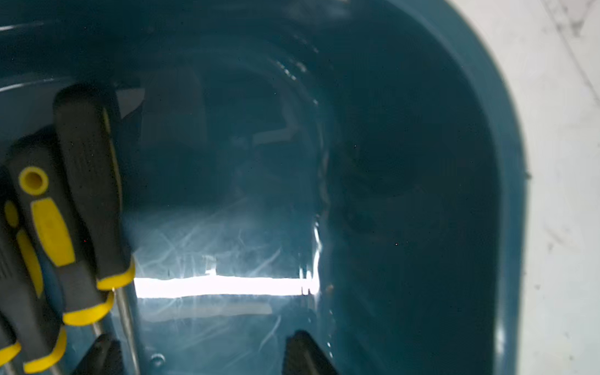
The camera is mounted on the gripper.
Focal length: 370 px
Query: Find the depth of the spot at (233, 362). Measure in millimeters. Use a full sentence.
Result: The spot at (233, 362) lies at roughly 152 millimeters from the camera.
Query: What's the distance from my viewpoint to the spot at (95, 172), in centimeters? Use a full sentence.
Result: The depth of the spot at (95, 172) is 9.9 centimeters.
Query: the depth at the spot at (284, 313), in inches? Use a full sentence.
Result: From the lens, the spot at (284, 313) is about 6.0 inches away.
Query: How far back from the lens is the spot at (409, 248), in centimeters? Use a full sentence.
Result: The camera is separated from the spot at (409, 248) by 10.9 centimeters.
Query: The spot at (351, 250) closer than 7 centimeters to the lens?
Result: No.
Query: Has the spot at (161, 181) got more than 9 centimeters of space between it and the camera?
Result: Yes.
